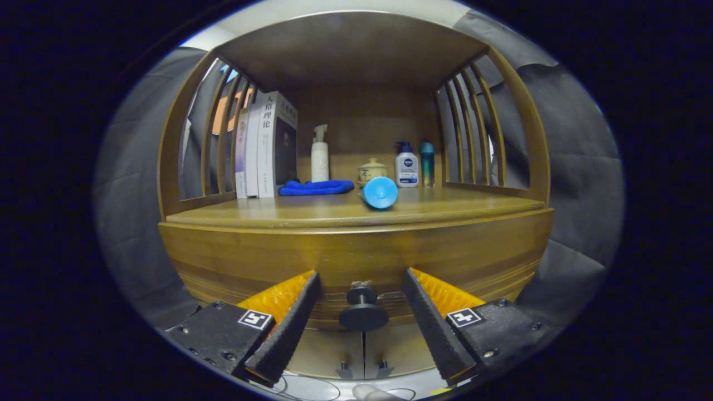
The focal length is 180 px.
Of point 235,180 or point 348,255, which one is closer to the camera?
point 348,255

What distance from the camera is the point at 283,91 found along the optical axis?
0.410 m

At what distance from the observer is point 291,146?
0.415m

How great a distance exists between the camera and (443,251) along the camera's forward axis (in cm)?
13.5

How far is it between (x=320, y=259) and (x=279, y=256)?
35 millimetres

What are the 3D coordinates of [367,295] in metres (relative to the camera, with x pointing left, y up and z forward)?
(-0.005, -0.085, 0.126)

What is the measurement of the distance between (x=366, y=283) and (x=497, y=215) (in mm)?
145

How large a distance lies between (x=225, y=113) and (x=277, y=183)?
0.220 metres

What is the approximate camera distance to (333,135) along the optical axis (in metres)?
0.461

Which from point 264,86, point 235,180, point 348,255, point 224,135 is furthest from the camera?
point 264,86

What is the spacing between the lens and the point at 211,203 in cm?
23.5

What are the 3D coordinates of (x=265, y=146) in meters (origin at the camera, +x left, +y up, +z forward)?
(0.190, 0.128, 0.303)

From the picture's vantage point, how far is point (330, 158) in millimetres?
472

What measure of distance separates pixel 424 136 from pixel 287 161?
1.267ft

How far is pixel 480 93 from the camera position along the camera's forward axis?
240 millimetres

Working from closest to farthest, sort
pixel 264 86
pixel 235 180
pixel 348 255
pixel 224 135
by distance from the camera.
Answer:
pixel 348 255, pixel 224 135, pixel 235 180, pixel 264 86

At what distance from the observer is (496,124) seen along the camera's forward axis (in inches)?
8.96

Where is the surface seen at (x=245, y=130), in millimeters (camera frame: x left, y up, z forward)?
(247, 179, 292)

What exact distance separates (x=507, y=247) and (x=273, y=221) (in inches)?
9.22

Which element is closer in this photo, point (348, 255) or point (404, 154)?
point (348, 255)

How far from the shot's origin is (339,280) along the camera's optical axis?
0.134 m

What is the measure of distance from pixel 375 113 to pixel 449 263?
1.580 ft

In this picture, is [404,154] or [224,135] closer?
[224,135]
